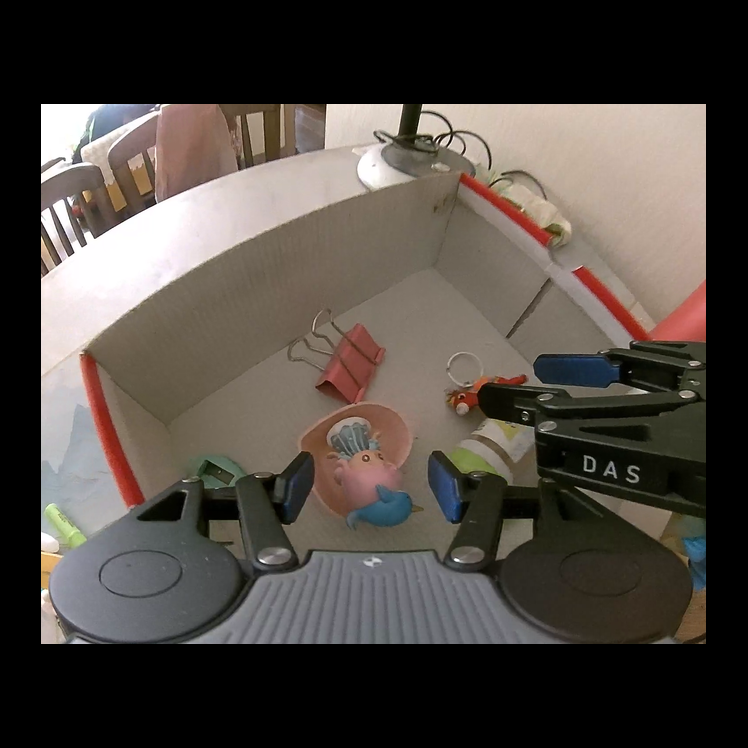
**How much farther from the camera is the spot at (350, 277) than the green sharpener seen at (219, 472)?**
5.5 cm.

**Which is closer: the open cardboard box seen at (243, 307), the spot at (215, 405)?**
The open cardboard box seen at (243, 307).

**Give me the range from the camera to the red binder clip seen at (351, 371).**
21.8 cm.

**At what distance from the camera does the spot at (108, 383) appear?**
12.8 cm.

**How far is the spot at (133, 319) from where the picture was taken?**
12.9 cm.

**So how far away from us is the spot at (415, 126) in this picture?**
34.6 cm.

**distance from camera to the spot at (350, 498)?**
16.4 cm.

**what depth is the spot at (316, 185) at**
35.7 cm.

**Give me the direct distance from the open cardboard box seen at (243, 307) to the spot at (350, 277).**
8.4 cm.

